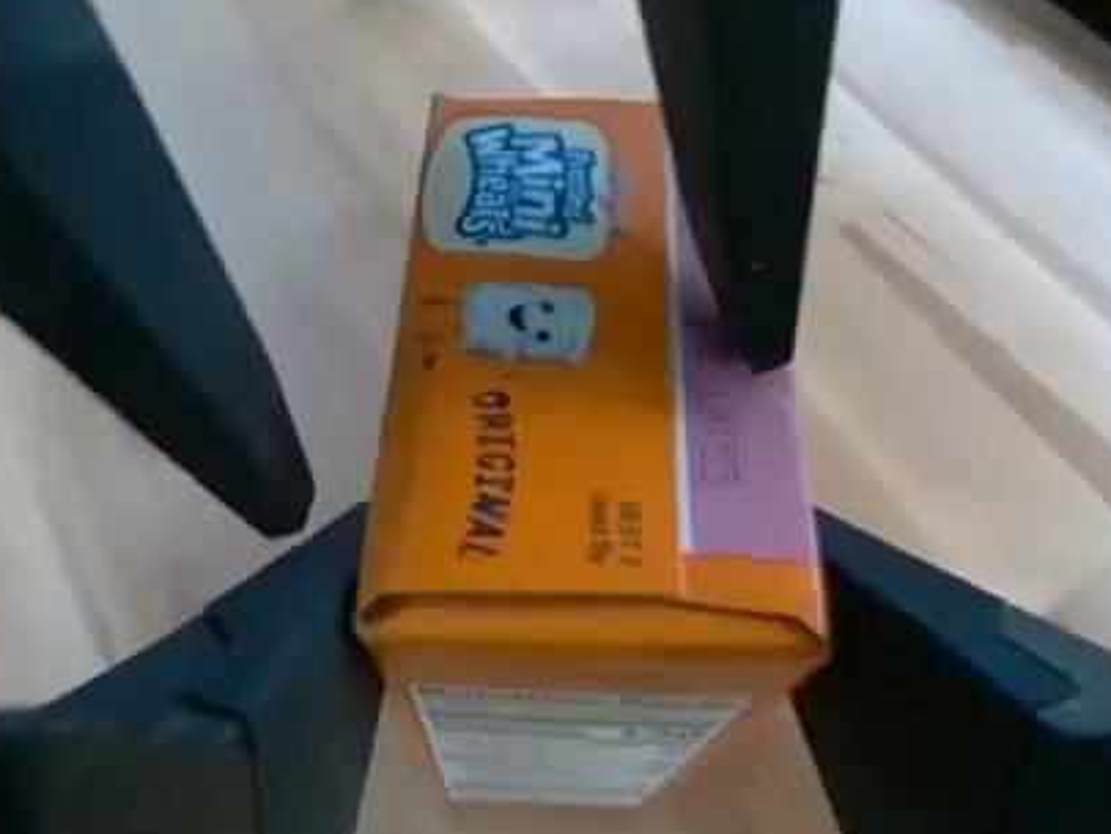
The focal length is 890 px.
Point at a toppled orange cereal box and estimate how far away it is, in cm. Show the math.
Pixel: (588, 615)
Opposite edges: (382, 452), (799, 452)
Size in the image = 799 - 382 = 417 px
Physical size ~ 4.0 cm
Depth = focal length * physical size / size in the image = 890 * 4.0 / 417 = 8.5 cm
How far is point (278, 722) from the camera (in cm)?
6.3
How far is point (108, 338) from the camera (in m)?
0.082
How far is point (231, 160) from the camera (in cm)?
27.2
